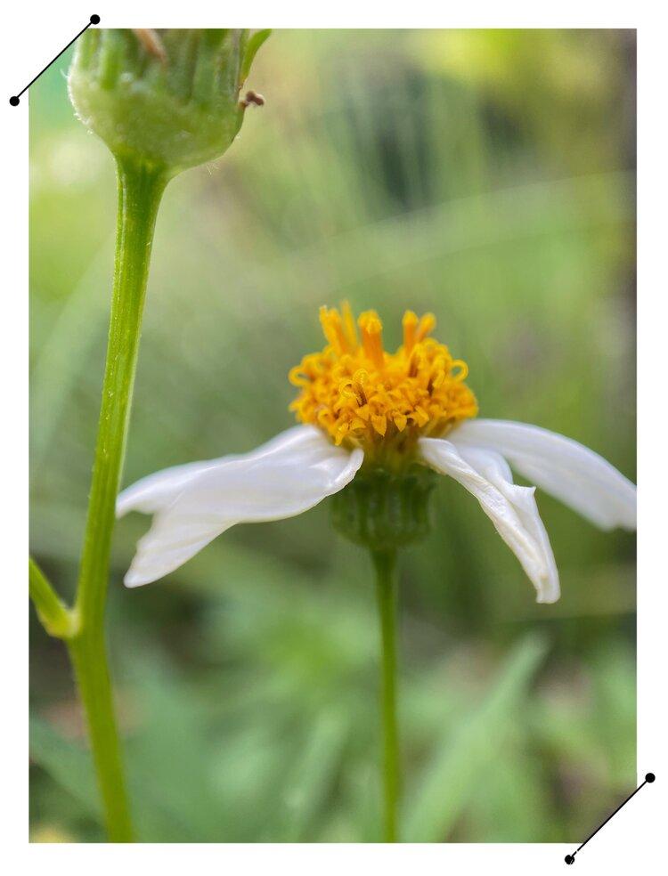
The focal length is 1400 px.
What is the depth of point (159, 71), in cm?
5.9
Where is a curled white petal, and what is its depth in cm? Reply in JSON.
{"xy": [240, 497], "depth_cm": 6.4}
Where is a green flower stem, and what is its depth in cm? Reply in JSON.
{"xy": [106, 479], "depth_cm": 6.5}
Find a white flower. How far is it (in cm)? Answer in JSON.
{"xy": [380, 439], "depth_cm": 6.8}
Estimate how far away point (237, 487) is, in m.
0.064
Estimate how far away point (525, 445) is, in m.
0.073
